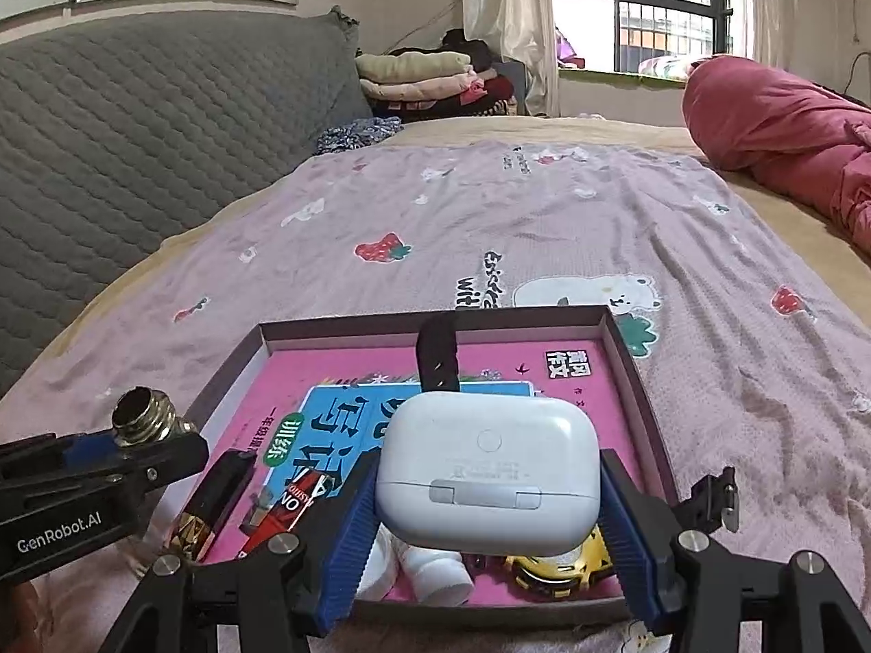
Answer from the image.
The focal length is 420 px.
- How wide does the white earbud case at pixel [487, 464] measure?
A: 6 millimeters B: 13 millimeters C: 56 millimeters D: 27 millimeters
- C: 56 millimeters
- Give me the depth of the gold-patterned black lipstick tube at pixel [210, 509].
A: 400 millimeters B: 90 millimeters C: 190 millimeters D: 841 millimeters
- C: 190 millimeters
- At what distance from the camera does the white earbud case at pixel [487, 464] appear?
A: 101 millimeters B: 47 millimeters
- A: 101 millimeters
